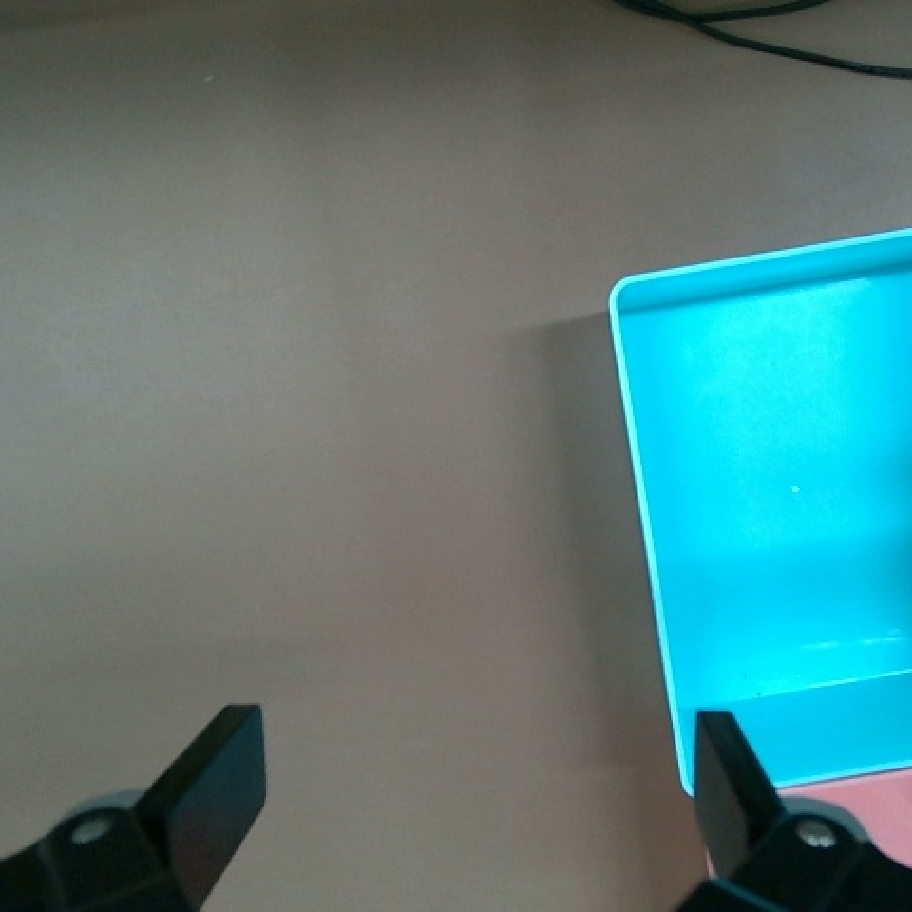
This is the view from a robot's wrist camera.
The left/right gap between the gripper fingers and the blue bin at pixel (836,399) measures 22.9 centimeters to the right.
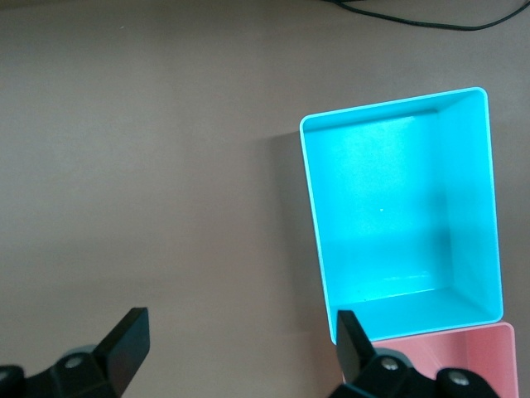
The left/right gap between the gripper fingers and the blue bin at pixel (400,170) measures 22.9 centimeters to the right.
